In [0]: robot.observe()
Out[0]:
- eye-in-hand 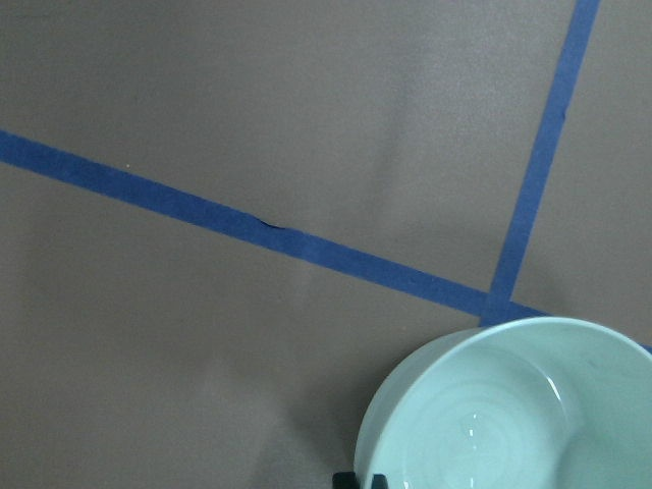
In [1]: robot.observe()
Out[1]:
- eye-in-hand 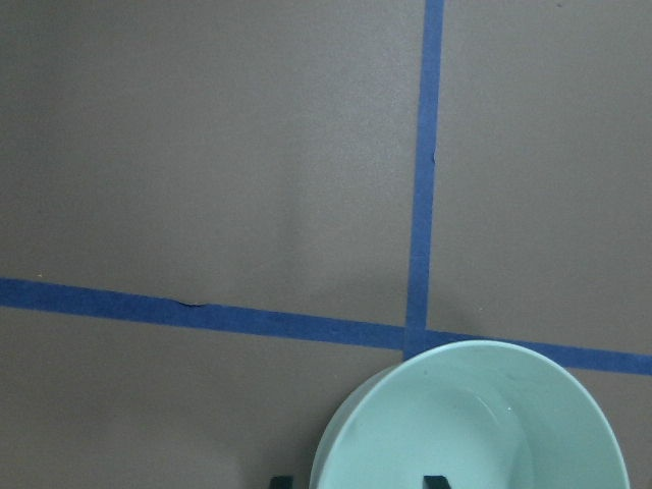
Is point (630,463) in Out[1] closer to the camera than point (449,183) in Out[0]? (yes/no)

no

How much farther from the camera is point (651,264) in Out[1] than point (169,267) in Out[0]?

74 millimeters

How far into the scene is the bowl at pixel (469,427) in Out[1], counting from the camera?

roughly 197 millimeters

